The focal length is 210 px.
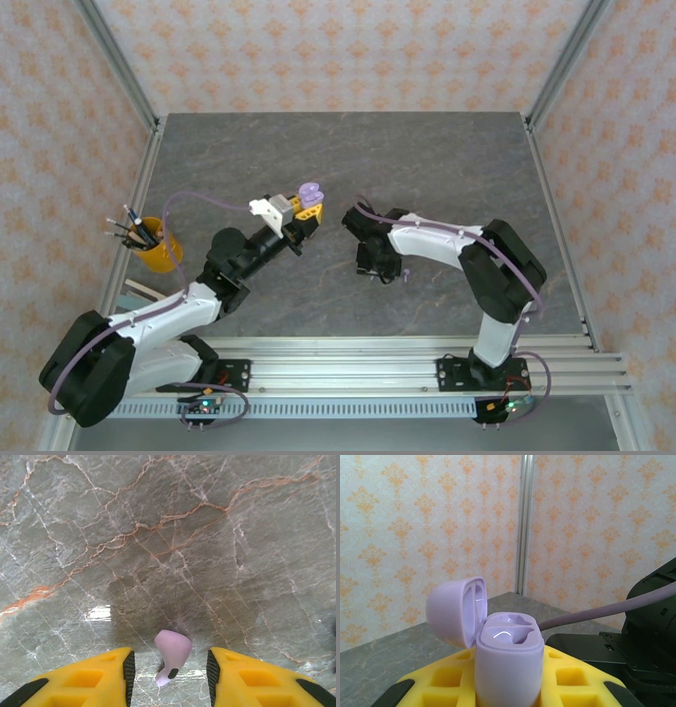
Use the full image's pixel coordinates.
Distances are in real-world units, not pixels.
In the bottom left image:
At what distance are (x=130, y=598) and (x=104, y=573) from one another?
15 mm

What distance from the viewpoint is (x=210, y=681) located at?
88mm

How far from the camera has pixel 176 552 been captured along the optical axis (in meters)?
0.081

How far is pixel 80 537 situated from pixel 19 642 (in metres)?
0.067

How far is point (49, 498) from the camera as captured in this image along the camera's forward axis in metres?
0.077

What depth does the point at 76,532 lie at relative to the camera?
0.266 ft

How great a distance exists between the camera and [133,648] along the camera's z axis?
9.9 cm

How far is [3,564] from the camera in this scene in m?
0.088

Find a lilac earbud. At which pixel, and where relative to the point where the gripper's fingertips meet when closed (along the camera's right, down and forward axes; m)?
(172, 648), offset (0.001, -0.005, -0.005)

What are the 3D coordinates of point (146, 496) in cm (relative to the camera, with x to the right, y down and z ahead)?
(-0.9, -3.0, 7.4)

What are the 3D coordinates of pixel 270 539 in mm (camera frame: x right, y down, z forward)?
(38, -15, 77)

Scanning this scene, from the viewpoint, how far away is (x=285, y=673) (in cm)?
6.6

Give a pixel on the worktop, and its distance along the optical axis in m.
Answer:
[157,534], 0.079 m

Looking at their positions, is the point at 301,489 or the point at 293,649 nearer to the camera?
the point at 301,489

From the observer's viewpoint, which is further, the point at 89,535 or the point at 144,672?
the point at 144,672

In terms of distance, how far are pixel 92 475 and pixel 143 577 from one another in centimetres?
4.2

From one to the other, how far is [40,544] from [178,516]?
58 millimetres

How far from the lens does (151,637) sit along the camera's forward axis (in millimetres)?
96
